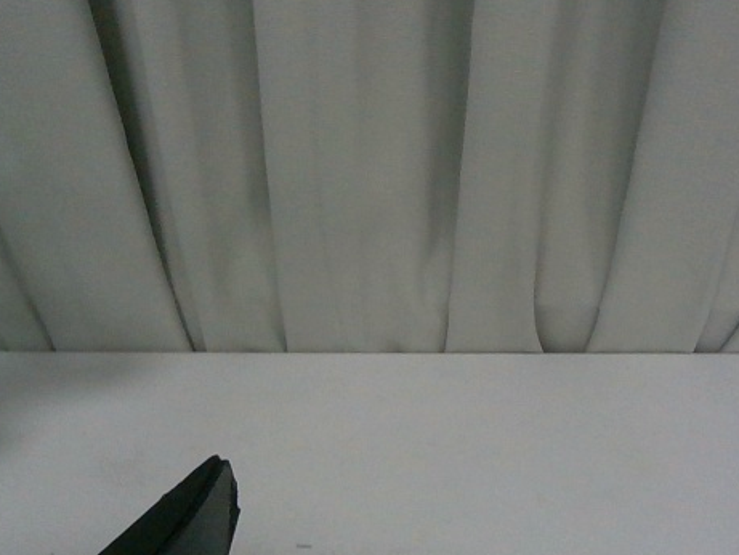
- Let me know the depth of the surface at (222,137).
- 48.1 centimetres
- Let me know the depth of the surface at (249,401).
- 53.6 centimetres
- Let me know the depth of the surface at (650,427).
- 47.8 centimetres
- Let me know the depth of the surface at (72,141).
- 48.3 centimetres
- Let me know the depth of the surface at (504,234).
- 48.3 centimetres
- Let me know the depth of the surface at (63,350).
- 61.6 centimetres
